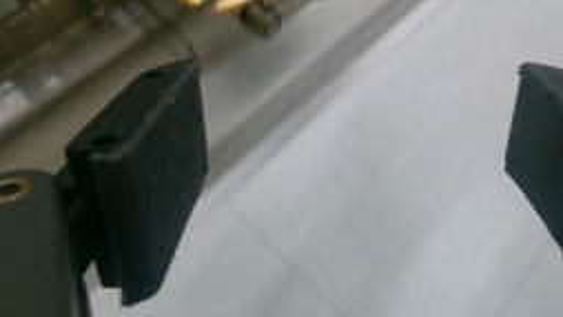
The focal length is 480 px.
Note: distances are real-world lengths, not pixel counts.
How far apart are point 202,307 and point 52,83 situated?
112 millimetres

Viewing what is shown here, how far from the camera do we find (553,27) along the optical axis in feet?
0.661

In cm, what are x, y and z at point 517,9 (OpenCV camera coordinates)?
(10.8, -6.8, 20.7)

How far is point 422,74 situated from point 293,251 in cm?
9.1

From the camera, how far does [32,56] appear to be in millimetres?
206

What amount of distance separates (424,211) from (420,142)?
28 millimetres

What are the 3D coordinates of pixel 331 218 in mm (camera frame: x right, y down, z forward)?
(18, 21, 166)

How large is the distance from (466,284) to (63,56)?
0.180 m

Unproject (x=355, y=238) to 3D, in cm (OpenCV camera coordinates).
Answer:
(2.5, 2.7, 16.2)

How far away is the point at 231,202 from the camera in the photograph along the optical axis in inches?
6.74

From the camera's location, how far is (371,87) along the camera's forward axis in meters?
0.191

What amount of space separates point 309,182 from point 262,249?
29mm

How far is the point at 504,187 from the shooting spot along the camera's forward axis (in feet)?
0.550

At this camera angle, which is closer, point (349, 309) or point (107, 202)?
point (107, 202)

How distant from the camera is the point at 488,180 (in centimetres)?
16.9

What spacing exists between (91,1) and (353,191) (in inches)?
5.70

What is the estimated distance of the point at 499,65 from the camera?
193 millimetres

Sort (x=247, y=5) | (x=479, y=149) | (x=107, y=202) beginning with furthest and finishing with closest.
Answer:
(x=479, y=149)
(x=247, y=5)
(x=107, y=202)

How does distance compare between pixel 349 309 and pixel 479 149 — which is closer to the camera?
pixel 349 309

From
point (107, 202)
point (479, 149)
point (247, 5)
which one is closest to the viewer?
point (107, 202)

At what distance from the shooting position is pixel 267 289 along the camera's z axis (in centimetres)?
15.6

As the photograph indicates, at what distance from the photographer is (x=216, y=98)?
193 mm

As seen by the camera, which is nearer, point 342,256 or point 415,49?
point 342,256
